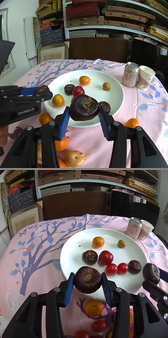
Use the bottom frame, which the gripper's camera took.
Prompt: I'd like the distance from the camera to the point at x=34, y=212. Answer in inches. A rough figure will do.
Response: 31 in from the camera.

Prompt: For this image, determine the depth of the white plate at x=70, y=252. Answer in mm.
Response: Maybe 234 mm.

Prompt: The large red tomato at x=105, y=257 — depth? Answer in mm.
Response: Depth: 194 mm.

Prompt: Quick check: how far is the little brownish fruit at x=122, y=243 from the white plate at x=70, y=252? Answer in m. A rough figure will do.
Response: My estimate is 0.17 m.

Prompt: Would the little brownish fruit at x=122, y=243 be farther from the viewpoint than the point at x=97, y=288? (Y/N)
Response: Y

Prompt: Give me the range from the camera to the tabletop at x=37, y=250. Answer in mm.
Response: About 265 mm from the camera.

